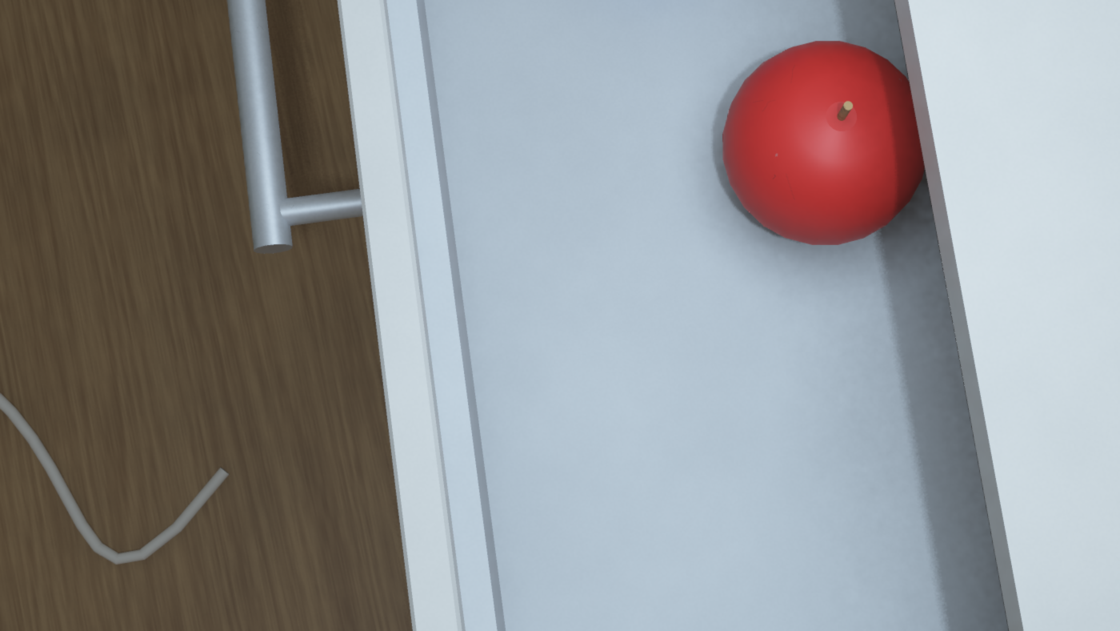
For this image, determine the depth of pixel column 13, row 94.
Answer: Close to 827 mm.
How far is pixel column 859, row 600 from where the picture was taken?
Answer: Roughly 471 mm.
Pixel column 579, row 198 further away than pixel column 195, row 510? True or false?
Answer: False.
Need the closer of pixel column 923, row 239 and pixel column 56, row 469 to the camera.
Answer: Pixel column 923, row 239 is closer to the camera.
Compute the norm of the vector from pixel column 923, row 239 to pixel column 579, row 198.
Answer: Somewhere around 108 mm.
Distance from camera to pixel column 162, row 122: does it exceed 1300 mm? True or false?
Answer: False.
